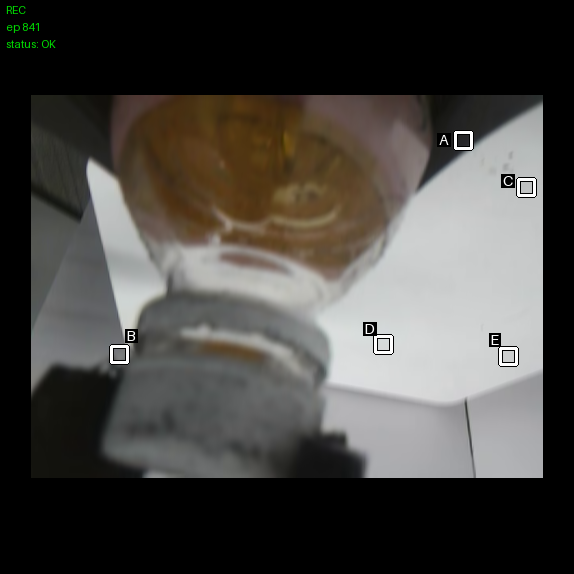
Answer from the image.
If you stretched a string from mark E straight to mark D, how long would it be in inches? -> 6.2
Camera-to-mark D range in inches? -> 20.2
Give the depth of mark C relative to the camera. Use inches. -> 10.0
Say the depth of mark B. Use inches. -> 24.2
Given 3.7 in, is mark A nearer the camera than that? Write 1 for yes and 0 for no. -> 1
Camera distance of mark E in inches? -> 19.9
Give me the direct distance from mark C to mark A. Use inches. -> 8.8
